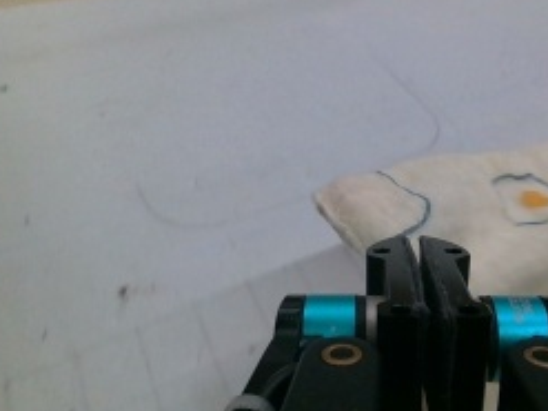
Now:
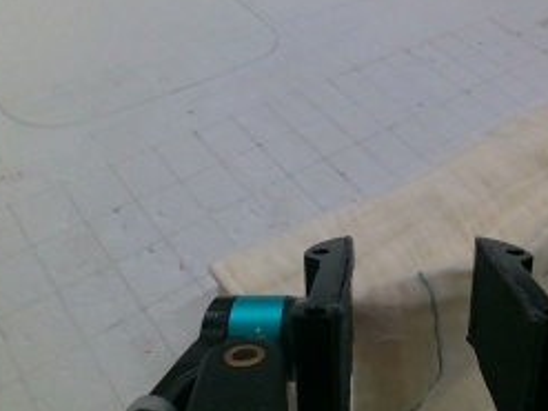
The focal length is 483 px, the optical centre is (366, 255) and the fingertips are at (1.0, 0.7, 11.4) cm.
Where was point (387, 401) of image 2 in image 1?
out of view
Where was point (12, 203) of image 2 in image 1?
[141, 326]
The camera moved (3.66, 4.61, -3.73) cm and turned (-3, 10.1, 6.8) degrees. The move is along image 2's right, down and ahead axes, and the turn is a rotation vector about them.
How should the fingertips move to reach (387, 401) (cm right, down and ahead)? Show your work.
Same point in image 1: out of view, so can't triangulate
Depth by eye: about 13.0 cm
Right of the camera = (x - centre x) * depth / focal length = (387 - 366) * 13.0 / 483 = 0.6 cm
Down from the camera = (y - centre y) * depth / focal length = (401 - 255) * 13.0 / 483 = 3.9 cm
From the fingertips = (right, down, depth) - fingertips = (0.6, 3.9, 13.0) - (1.0, 0.7, 11.4) = (-0.4, 3.2, 1.6) cm
Between the fingers? no
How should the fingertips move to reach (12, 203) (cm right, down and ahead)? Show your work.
Same point in image 1: (141, 326)
Lens distortion: small
Corrected for the turn = (141, 326) rotated by (3, -10.1, -6.8) degrees = (40, 340)
Disparity in y = 340 - 203 = 137 px
Pixels from centre = 340 - 255 = 85 px
Depth = (focal length * move down - pixels from centre * move ahead) / disparity = (483 * 4.61 - 85 * (-3.73)) / 137 = (2226.63 - (-317.05)) / 137 = 2543.68 / 137 = 18.6 cm
Right of the camera: about -13.8 cm
Down from the camera: about -2.0 cm
From the fingertips = (right, down, depth) - fingertips = (-13.8, -2.0, 18.6) - (1.0, 0.7, 11.4) = (-14.8, -2.7, 7.2) cm
Between the fingers? no
